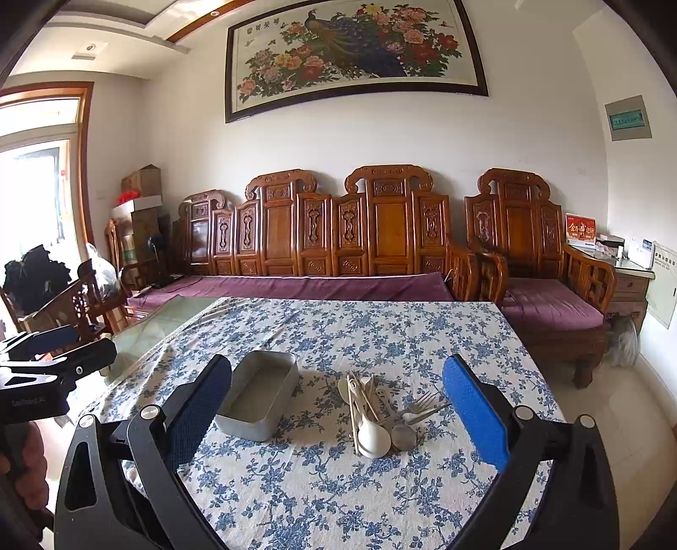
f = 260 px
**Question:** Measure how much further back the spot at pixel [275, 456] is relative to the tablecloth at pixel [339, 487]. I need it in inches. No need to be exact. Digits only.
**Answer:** 2

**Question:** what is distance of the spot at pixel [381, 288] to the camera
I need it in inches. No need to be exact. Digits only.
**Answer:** 51

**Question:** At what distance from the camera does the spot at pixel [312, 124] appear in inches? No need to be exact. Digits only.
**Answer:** 57

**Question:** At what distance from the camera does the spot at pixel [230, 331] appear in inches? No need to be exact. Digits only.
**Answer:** 30

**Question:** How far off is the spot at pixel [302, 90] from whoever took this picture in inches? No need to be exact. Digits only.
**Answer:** 53

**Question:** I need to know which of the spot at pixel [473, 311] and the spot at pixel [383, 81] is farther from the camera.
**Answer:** spot at pixel [383, 81]

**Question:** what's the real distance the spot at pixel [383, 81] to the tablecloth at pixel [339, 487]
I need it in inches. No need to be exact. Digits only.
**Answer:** 72

